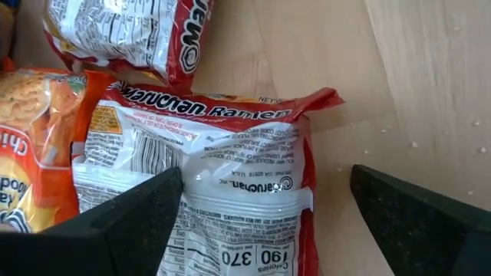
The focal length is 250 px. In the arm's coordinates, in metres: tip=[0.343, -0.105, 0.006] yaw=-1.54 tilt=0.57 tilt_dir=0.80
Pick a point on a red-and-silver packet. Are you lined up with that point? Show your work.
Red-and-silver packet: at (229, 169)
Spot straight below the gripper: (269, 180)
Offset right in the picture ≈ -0.010 m
Offset up in the picture ≈ 0.006 m
Picture right, in the arm's axes = (cos(yaw), sin(yaw)) = (cos(-1.54), sin(-1.54)) = (0.031, -1.000)
Picture up, in the arm's axes = (-sin(yaw), cos(yaw)) = (1.000, 0.031)
Move = offset right * picture right + offset up * picture up = -0.010 * (0.031, -1.000) + 0.006 * (1.000, 0.031) = (0.006, 0.010) m
Target = tip + move = (0.343, -0.105) + (0.006, 0.010) = (0.349, -0.095) m
Length of the move = sqrt(0.006^2 + 0.010^2) = 0.012 m
Lined up (within 0.02 m)? 0.012 < 0.02, so yes
